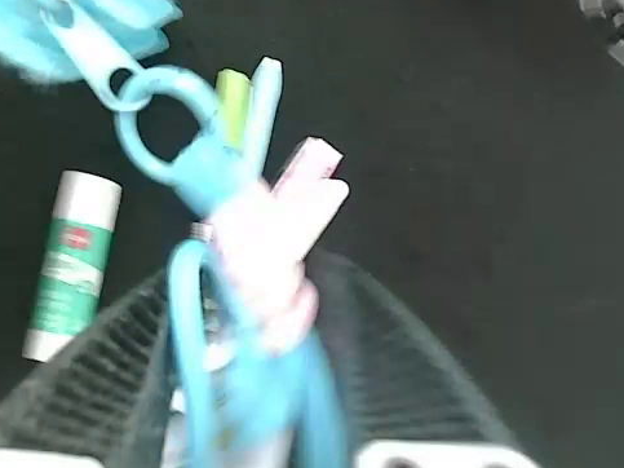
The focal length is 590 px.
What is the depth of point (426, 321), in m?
0.322
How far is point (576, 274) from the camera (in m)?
0.361
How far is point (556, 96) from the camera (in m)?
0.381
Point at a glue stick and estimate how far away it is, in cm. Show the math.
Pixel: (71, 260)
Edges: (43, 263), (104, 276)
Span in pixels = √((104 − 43)² + (276 − 263)²) = 62 px
Actual span ≈ 2.8 cm
Distance from the camera = focal length × actual span ÷ span in pixels = 590 × 2.8 ÷ 62 = 26.6 cm
